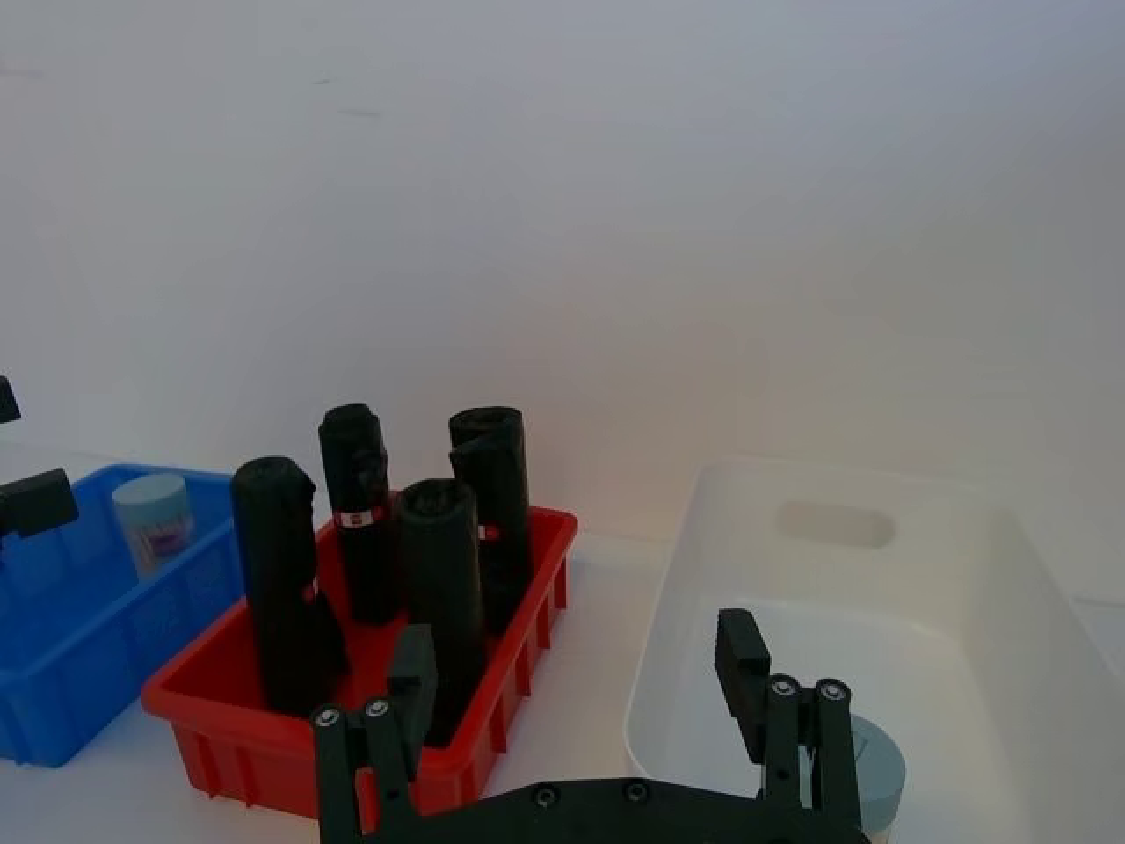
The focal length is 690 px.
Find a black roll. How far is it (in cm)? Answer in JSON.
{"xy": [299, 640], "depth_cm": 39.2}
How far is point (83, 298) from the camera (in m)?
0.691
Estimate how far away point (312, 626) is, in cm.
39.7
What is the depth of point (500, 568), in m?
0.461
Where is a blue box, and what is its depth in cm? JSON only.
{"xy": [88, 632], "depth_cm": 39.2}
